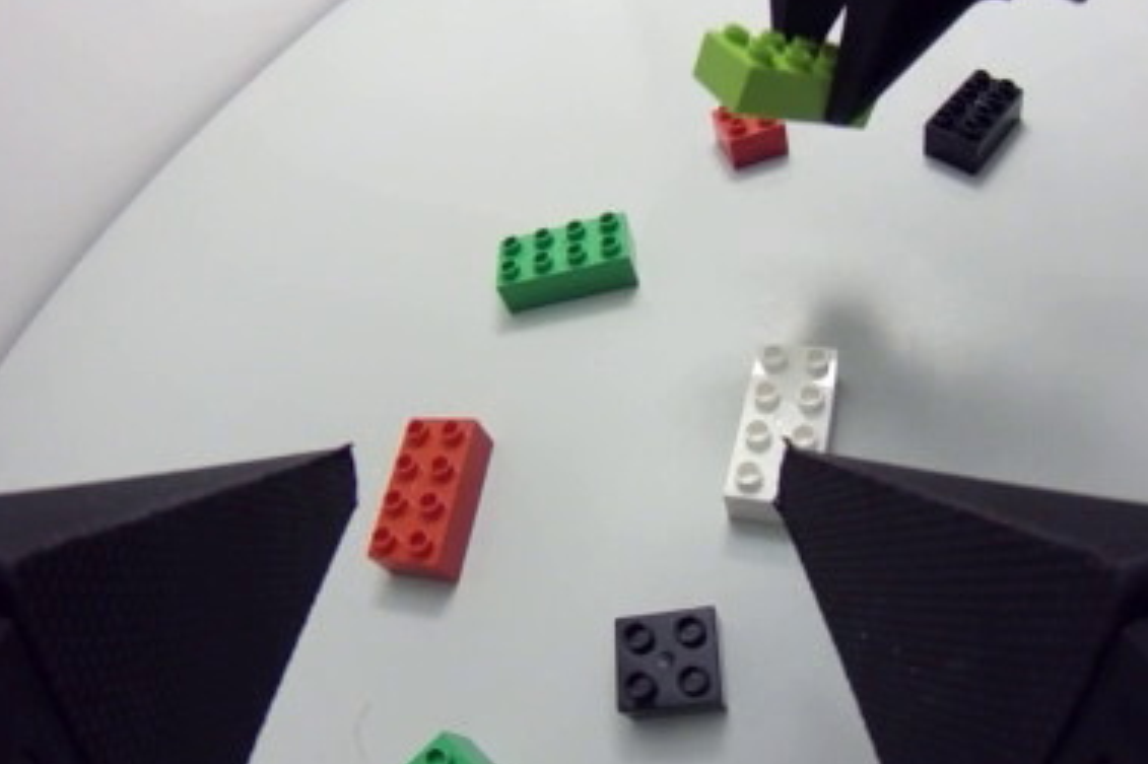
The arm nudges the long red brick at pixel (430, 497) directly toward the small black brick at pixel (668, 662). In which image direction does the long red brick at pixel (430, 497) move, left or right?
right

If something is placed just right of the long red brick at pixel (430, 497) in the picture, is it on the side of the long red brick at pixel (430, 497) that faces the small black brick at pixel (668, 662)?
yes

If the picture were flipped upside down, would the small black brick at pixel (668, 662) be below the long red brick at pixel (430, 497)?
no

